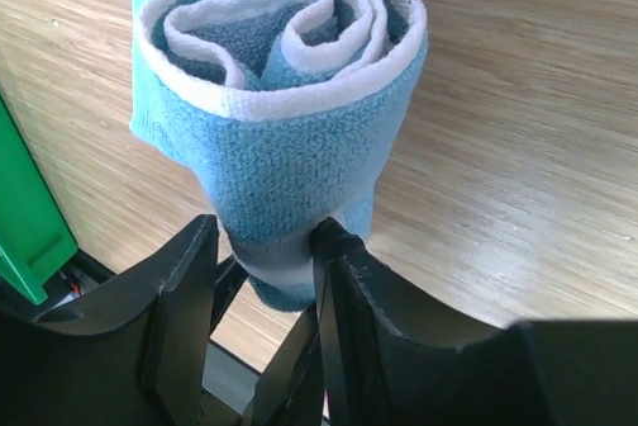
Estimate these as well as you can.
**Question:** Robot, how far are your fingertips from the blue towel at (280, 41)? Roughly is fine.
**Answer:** ~0.06 metres

